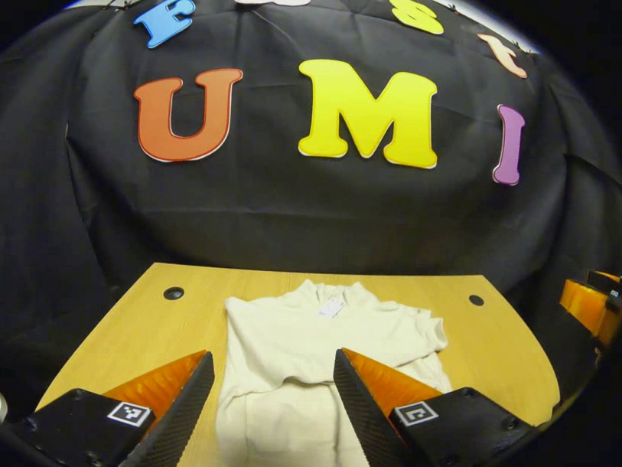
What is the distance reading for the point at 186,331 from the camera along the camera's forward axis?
0.38 metres

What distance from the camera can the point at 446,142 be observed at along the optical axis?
503 mm

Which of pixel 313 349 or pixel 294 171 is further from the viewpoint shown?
pixel 294 171

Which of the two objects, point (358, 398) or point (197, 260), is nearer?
point (358, 398)

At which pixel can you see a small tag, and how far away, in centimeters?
(330, 307), 49.3 centimeters

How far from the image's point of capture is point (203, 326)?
40.1 cm

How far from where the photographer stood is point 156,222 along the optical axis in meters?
0.56

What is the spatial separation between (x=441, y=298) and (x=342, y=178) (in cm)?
41.4

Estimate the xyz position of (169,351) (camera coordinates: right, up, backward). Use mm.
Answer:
(-241, -230, -326)

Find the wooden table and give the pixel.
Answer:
(503, 340)

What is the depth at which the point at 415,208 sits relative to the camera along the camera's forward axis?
1.829 feet

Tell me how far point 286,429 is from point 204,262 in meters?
0.51

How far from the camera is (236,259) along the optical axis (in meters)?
0.60

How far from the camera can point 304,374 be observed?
0.30 m

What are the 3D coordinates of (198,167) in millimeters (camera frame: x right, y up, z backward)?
(-258, 183, -514)

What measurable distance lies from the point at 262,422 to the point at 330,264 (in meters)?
0.45

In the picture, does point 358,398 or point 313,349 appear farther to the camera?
point 313,349

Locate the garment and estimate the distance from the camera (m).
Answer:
(319, 363), 0.328 m

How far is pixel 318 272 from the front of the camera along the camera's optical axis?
624mm

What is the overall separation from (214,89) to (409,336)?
2.359ft
